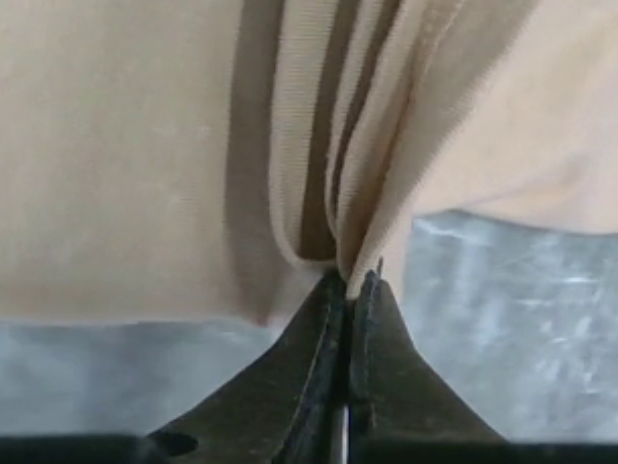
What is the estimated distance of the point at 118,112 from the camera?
0.183 metres

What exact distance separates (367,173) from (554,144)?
118mm

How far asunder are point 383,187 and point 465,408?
0.068 meters

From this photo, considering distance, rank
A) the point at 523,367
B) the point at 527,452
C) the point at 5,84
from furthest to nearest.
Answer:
the point at 523,367, the point at 5,84, the point at 527,452

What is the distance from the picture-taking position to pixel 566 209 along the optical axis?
265 mm

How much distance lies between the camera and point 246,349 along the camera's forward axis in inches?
9.21

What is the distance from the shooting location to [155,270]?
200 millimetres

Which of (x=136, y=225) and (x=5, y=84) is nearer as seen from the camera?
(x=5, y=84)

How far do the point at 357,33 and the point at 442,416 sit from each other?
0.278 ft

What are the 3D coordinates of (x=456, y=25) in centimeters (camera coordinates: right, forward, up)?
(2.8, 14.6, 3.9)

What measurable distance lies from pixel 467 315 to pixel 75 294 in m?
0.130

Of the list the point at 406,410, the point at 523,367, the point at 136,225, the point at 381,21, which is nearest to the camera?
the point at 406,410

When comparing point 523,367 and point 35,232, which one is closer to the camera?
point 35,232

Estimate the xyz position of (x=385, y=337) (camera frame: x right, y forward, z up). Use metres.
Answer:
(0.011, 0.113, -0.015)

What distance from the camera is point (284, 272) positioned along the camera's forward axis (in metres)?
0.208

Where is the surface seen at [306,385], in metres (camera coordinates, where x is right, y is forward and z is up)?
(0.000, 0.095, -0.018)

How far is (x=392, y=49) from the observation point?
145 millimetres

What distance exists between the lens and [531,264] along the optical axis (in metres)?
0.272

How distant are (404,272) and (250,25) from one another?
0.325 feet

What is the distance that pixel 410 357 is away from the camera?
0.104 m

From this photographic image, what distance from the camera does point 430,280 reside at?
255 mm

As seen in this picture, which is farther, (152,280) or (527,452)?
(152,280)

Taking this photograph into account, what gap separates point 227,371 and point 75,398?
0.138 feet
